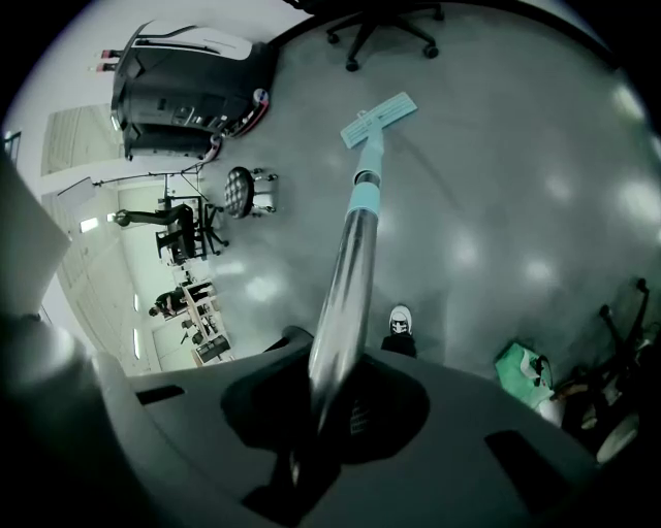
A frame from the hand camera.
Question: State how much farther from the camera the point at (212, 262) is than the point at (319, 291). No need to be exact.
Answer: 1131mm.

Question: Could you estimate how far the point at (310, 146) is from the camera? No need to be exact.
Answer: 726mm.

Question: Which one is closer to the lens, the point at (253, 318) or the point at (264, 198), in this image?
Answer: The point at (264, 198).

